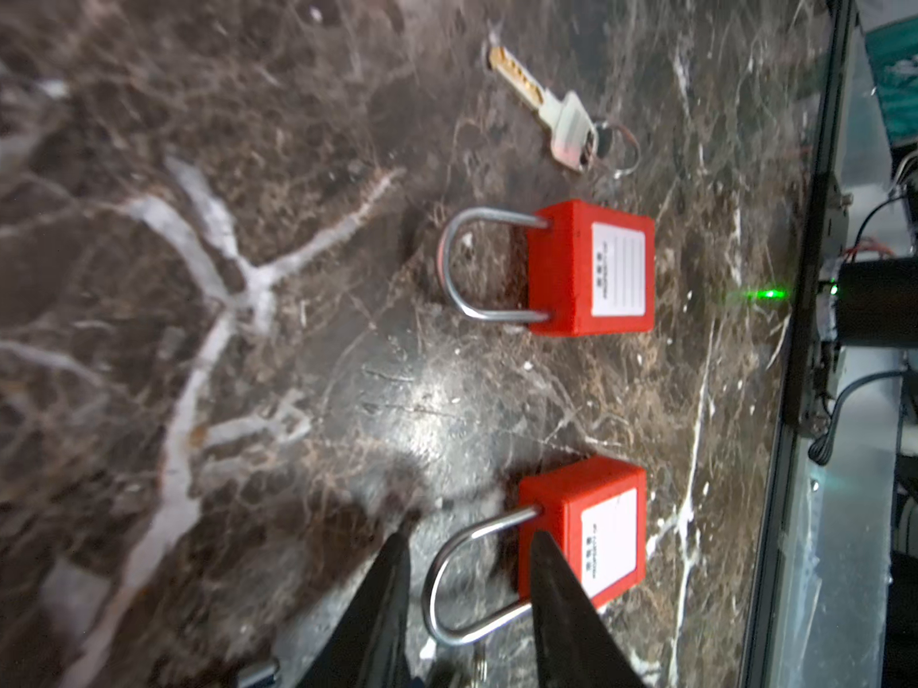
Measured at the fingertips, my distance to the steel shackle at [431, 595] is 20mm.
